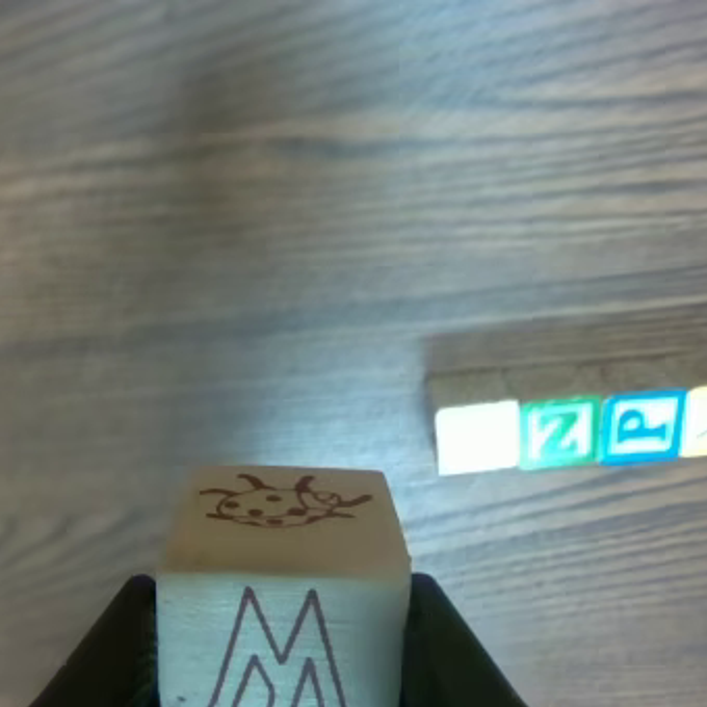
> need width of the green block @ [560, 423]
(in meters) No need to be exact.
~0.03 m
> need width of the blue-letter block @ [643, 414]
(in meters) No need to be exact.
~0.03 m
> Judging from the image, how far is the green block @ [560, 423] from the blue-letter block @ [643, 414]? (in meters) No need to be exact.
~0.03 m
